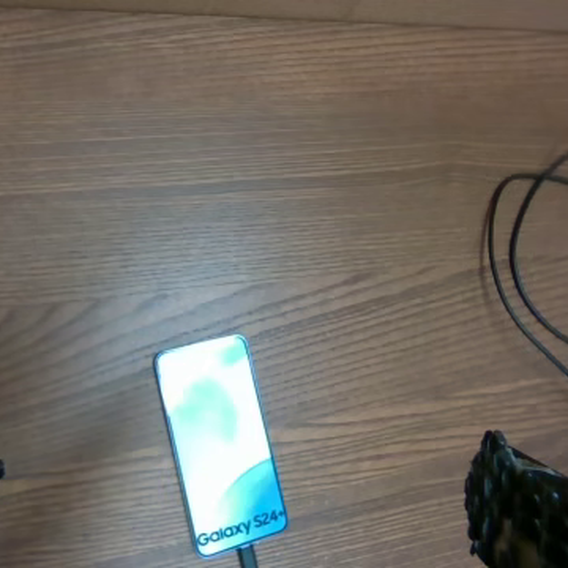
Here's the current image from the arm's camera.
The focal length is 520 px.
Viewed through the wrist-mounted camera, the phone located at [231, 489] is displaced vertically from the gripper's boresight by 24.4 cm down.
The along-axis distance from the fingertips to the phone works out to 21.5 cm.
